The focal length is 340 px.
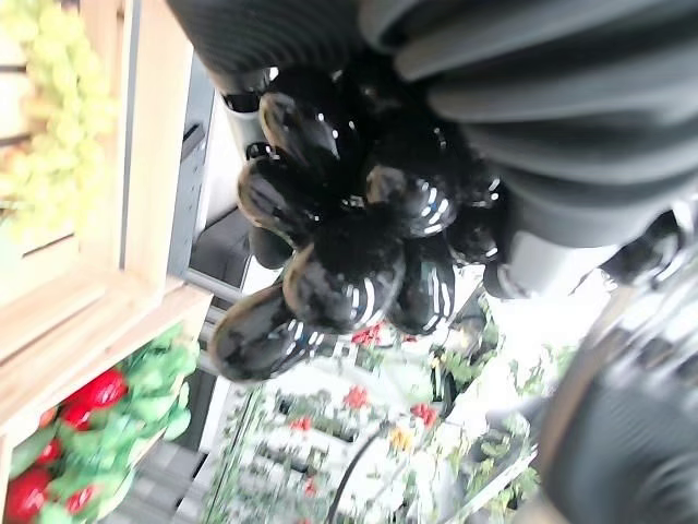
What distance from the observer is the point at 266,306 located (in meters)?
0.090

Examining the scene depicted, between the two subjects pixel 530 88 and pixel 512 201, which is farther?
pixel 512 201

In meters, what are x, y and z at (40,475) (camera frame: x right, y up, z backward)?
(-0.316, -0.194, -0.339)

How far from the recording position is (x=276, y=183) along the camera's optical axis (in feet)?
0.295

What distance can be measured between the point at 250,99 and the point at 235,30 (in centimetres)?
2.2

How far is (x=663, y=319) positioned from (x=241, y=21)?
24.1cm

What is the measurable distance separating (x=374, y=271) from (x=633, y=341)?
19.9cm

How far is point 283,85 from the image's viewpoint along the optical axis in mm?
79

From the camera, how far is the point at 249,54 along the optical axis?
0.249 ft

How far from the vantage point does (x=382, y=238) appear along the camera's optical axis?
0.081 meters

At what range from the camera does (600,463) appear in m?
0.200

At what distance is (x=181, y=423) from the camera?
1.570 ft

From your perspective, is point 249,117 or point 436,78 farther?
point 249,117

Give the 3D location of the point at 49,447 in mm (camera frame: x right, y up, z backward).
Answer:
(-319, -172, -354)

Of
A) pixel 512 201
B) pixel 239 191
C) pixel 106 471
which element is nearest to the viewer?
pixel 512 201

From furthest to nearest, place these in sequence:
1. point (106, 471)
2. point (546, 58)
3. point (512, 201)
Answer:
point (106, 471) > point (512, 201) > point (546, 58)

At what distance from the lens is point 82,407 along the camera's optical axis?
38.8cm

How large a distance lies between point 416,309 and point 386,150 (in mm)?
42

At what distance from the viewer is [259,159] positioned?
3.68 inches

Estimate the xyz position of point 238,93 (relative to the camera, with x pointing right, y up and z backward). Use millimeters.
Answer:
(-31, 49, -89)

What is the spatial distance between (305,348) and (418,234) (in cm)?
4.2

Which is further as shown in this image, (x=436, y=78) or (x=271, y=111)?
(x=271, y=111)
